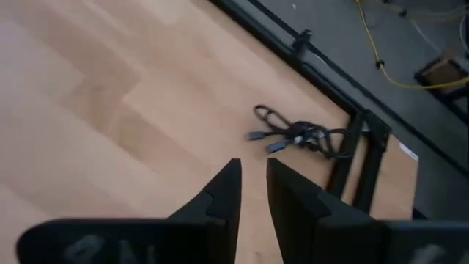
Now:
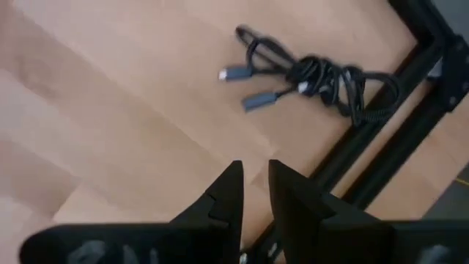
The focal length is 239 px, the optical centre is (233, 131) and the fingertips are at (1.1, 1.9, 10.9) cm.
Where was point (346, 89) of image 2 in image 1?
[323, 139]
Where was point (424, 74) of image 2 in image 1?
[360, 131]
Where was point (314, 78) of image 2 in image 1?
[303, 133]
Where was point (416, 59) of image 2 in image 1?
[353, 123]
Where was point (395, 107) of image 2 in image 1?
[354, 148]
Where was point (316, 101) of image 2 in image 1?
[307, 149]
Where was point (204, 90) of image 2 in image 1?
[235, 148]
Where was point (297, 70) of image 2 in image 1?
[293, 128]
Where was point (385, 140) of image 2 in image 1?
[357, 176]
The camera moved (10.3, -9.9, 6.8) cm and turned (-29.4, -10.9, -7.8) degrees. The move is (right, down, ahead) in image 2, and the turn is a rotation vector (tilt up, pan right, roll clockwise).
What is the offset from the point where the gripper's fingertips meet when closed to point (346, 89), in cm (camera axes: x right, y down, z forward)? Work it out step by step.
In image 1: (323, 139)
Lens distortion: small
With the camera's turn undone = (323, 139) rotated by (29.4, 10.9, 7.8) degrees = (402, 20)
Parallax in y = 20 - 89 = -69 px
Pixels from centre = 20 - 131 = -111 px
Depth = (focal length * move down - pixels from centre * move ahead) / parallax = (239 * (-9.9) - (-111) * 6.8) / (-69) = (-2366.1 - (-754.8)) / (-69) = -1611.3 / (-69) = 23.4 cm
Right of the camera = (x - centre x) * depth / focal length = (346 - 233) * 23.4 / 239 = 11.1 cm
Down from the camera = (y - centre y) * depth / focal length = (89 - 131) * 23.4 / 239 = -4.1 cm
From the fingertips = (right, down, depth) - fingertips = (11.1, -4.1, 23.4) - (1.1, 1.9, 10.9) = (10.0, -6.0, 12.5) cm
Between the fingers? no
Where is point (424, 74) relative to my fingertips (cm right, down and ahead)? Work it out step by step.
In image 1: (360, 131)
Lens distortion: small
With the camera's turn undone = (360, 131) rotated by (29.4, 10.9, 7.8) degrees = (458, 14)
Parallax in y = 14 - 74 = -60 px
Pixels from centre = 14 - 131 = -117 px
Depth = (focal length * move down - pixels from centre * move ahead) / parallax = (239 * (-9.9) - (-117) * 6.8) / (-60) = (-2366.1 - (-795.6)) / (-60) = -1570.5 / (-60) = 26.2 cm
Right of the camera ≈ 21.3 cm
Down from the camera ≈ -6.4 cm
From the fingertips = (right, down, depth) - fingertips = (21.3, -6.4, 26.2) - (1.1, 1.9, 10.9) = (20.2, -8.3, 15.3) cm
Between the fingers? no
